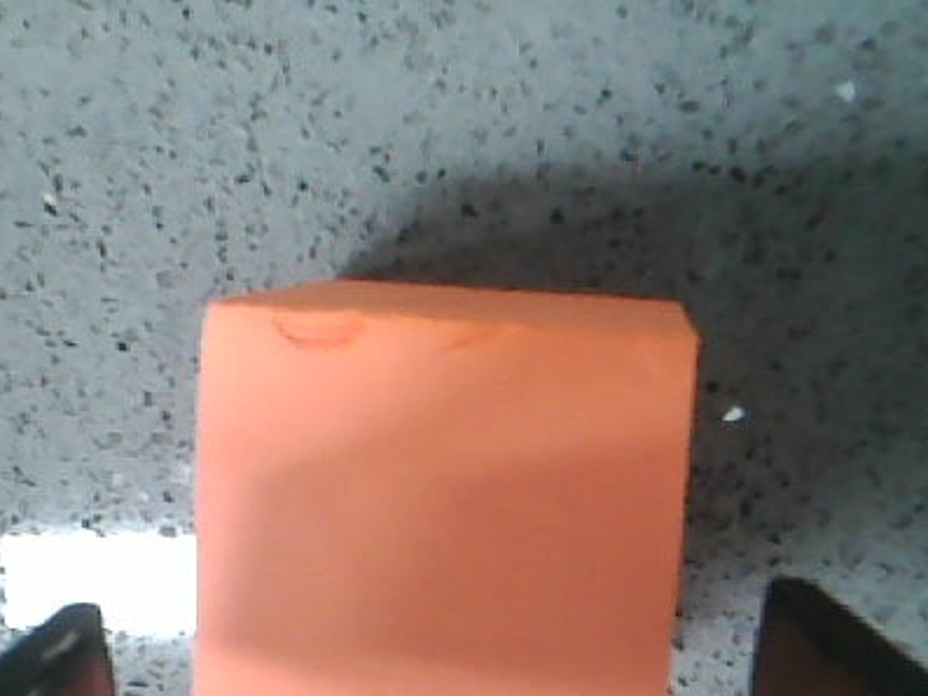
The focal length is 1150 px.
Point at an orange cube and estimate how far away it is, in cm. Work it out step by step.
Location: (445, 468)
Endpoints: (200, 538), (675, 573)
Size in pixels = sqrt((675 - 200)^2 + (573 - 538)^2) = 476 px
Actual size ≈ 5.8 cm
Depth = focal length * actual size / size in pixels = 1150 * 5.8 / 476 = 14.0 cm
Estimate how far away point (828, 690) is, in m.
0.096
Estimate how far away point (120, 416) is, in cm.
20.8
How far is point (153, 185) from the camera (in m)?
0.203
